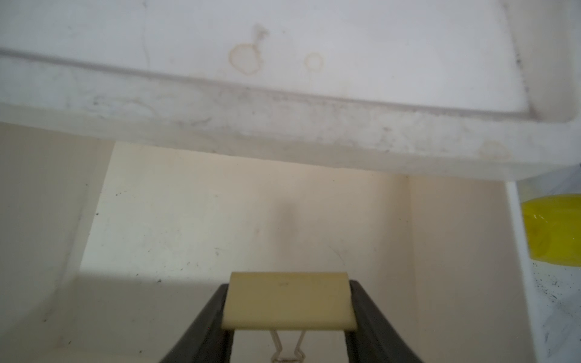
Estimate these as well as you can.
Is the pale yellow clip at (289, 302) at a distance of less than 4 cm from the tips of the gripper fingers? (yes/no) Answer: Yes
